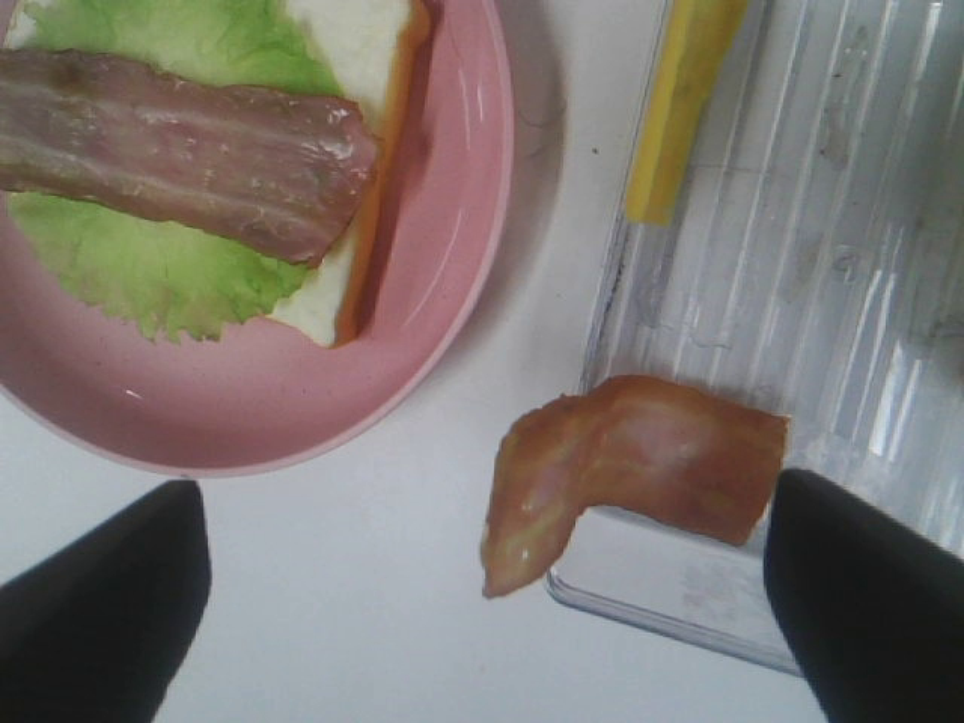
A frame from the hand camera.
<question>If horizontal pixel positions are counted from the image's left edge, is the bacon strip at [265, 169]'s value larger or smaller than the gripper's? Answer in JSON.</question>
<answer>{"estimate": "smaller"}</answer>
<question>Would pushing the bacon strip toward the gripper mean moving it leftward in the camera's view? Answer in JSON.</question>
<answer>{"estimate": "no"}</answer>
